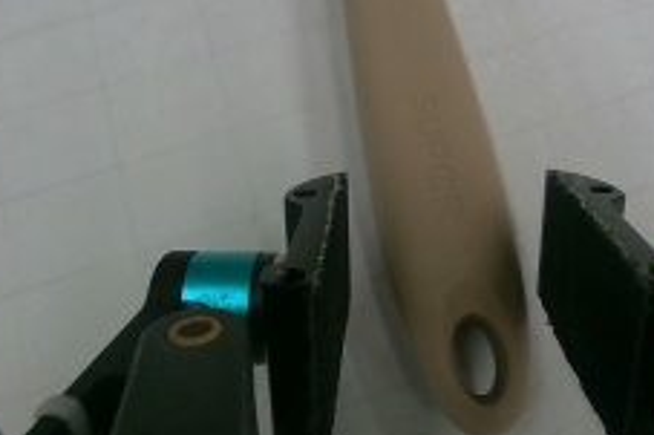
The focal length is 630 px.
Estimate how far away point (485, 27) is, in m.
0.13
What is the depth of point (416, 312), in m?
0.09
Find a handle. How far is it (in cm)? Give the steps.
Pixel: (430, 165)
Edge pixels: (368, 155), (486, 129)
Size in the image = sqrt((486 - 368)^2 + (155 - 129)^2) = 121 px
Physical size ≈ 1.9 cm
Distance from the camera = focal length * physical size / size in the image = 630 * 1.9 / 121 = 9.9 cm
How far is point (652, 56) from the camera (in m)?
0.13
